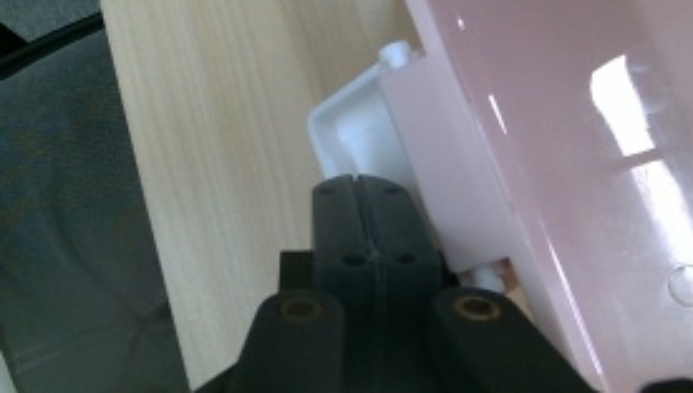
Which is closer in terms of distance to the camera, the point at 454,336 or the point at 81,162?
the point at 454,336

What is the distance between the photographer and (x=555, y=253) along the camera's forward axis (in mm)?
198

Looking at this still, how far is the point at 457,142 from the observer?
0.312ft

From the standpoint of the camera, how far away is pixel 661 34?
195mm

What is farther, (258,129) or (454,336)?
(258,129)

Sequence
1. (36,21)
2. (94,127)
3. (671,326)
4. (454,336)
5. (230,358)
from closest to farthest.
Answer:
(454,336)
(671,326)
(230,358)
(94,127)
(36,21)

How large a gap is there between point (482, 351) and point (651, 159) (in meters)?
0.157

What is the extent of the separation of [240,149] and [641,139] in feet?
0.484

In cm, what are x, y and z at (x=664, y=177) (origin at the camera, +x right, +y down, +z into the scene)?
(10.7, -0.7, 19.3)

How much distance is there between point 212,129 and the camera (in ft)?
0.740

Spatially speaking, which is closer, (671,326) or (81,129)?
(671,326)

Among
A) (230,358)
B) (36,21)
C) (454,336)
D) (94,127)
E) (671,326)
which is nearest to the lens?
(454,336)

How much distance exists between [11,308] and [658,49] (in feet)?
1.115

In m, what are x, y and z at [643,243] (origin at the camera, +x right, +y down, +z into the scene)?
(0.101, 0.016, 0.193)

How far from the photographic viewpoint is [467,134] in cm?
9.5

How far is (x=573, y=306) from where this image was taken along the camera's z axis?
0.642 ft

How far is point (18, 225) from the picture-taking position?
12.17 inches

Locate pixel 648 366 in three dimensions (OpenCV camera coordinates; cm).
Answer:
(10.1, 5.7, 19.1)

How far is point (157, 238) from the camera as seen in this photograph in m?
0.226

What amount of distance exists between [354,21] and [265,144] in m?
0.061

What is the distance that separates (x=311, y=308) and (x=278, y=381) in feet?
0.053

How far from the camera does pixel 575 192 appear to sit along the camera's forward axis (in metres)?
0.197

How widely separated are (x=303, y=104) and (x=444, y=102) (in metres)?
0.130
